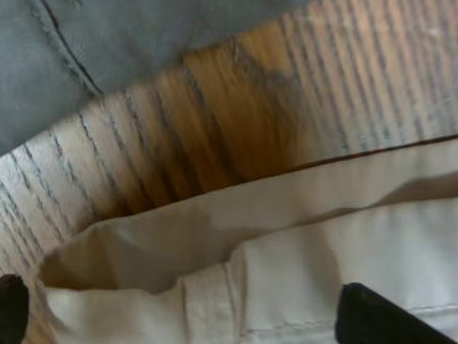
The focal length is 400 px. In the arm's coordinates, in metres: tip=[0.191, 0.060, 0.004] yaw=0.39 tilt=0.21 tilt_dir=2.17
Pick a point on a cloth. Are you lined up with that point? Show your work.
Cloth: at (192, 286)
Where the gripper would land: (180, 292)
Gap right in the image ≈ 0.003 m
Gap up in the image ≈ 0.000 m
Image right, in the arm's axes = (cos(yaw), sin(yaw)) = (cos(0.39), sin(0.39)) = (0.925, 0.380)
Image up, in the arm's axes = (-sin(yaw), cos(yaw)) = (-0.380, 0.925)
Move = gap right × image right + gap up × image up = 0.003 × (0.925, 0.380) + 0.000 × (-0.380, 0.925) = (0.003, 0.001) m
Target = tip + move = (0.191, 0.060) + (0.003, 0.001) = (0.194, 0.061) m
Distance to move = √(0.003² + 0.001²) = 0.003 m
Lined up (within 0.02 m)? 0.003 < 0.02, so yes
